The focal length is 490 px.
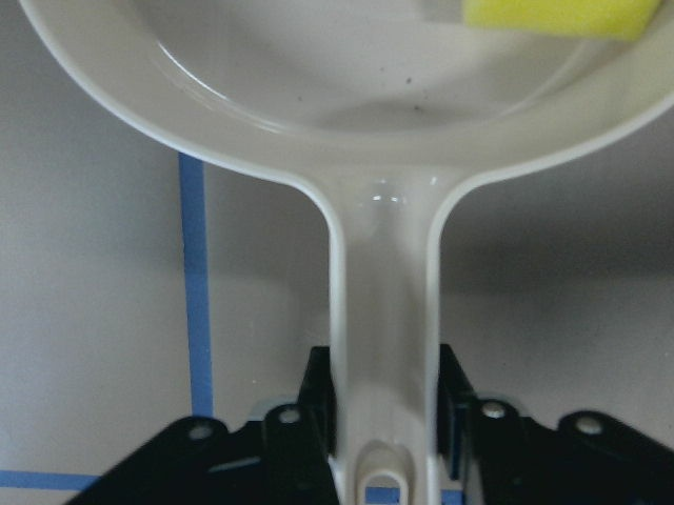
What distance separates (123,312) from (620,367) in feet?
0.743

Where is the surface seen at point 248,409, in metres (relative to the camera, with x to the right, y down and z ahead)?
(-0.046, 0.075, 0.231)

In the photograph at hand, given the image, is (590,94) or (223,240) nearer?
(590,94)

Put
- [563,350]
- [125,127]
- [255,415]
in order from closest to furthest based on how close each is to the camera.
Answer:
1. [255,415]
2. [125,127]
3. [563,350]

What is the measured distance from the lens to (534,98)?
0.615 ft

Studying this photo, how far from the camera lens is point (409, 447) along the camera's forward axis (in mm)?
155

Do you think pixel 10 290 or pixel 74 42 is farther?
pixel 10 290

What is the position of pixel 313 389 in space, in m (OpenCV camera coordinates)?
(-0.008, 0.035, 0.124)

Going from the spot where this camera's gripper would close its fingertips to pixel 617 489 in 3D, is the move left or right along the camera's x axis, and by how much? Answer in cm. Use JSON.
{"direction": "right", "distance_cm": 4.1}

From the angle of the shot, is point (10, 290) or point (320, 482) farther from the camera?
point (10, 290)

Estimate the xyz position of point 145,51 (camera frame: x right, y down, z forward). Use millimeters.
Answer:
(-72, -73, 178)

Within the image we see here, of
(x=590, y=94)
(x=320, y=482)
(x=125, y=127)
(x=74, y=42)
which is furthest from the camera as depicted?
(x=125, y=127)

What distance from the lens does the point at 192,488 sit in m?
0.095

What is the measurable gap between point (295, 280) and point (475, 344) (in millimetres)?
86

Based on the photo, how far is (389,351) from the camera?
0.157 m

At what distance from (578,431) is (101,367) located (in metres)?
0.203

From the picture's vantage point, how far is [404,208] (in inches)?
6.13

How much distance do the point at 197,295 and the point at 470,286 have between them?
120 mm

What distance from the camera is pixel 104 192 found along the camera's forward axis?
20.5 cm

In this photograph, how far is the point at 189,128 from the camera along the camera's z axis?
0.521ft

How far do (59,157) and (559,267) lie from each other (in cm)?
21.5

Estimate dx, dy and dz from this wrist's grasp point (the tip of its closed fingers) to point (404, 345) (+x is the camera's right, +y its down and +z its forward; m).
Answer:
(0.007, -0.009, -0.005)

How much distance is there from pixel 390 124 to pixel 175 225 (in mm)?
99

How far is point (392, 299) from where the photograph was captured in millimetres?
156

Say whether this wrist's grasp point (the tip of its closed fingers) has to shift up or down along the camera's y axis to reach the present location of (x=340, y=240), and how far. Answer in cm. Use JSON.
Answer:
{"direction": "up", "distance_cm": 4.2}

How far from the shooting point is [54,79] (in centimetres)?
19.3

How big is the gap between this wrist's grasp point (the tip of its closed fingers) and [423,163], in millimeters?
76
